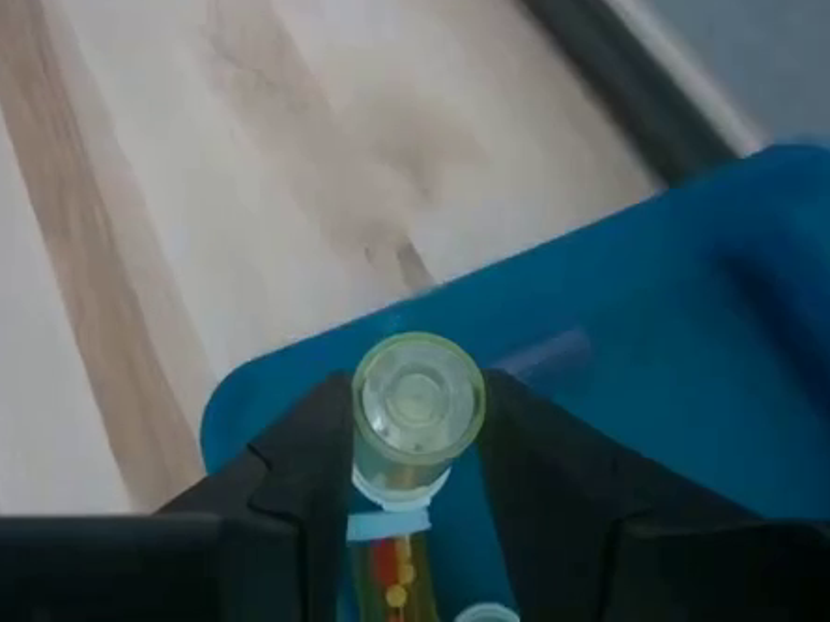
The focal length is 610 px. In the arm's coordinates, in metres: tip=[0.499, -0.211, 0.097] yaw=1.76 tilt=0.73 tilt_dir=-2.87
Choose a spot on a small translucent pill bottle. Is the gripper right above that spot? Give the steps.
Small translucent pill bottle: at (415, 404)
Where the gripper would land: (415, 391)
Error right in the image: about 0.000 m
Error up in the image: about -0.005 m
Image right, in the arm's axes = (cos(yaw), sin(yaw)) = (cos(1.76), sin(1.76)) = (-0.188, 0.982)
Image up, in the arm's axes = (-sin(yaw), cos(yaw)) = (-0.982, -0.188)
Move = error right * image right + error up * image up = 0.000 * (-0.188, 0.982) + (-0.005) * (-0.982, -0.188) = (0.005, 0.001) m
New position = tip + move = (0.499, -0.211) + (0.005, 0.001) = (0.504, -0.210) m
Distance to move = sqrt(0.005^2 + 0.001^2) = 0.005 m
Lined up (within 0.02 m)? 0.005 < 0.02, so yes
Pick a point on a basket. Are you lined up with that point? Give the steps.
Basket: at (655, 340)
Where the gripper would land: (415, 391)
Error right in the image: about 0.085 m
Error up in the image: about 0.036 m
Image right, in the arm's axes = (cos(yaw), sin(yaw)) = (cos(1.76), sin(1.76)) = (-0.188, 0.982)
Image up, in the arm's axes = (-sin(yaw), cos(yaw)) = (-0.982, -0.188)
Move = error right * image right + error up * image up = 0.085 * (-0.188, 0.982) + 0.036 * (-0.982, -0.188) = (-0.051, 0.077) m
New position = tip + move = (0.499, -0.211) + (-0.051, 0.077) = (0.448, -0.134) m
Distance to move = sqrt((-0.051)^2 + 0.077^2) = 0.092 m
Lined up (within 0.02 m)? 0.092 >= 0.02, so no
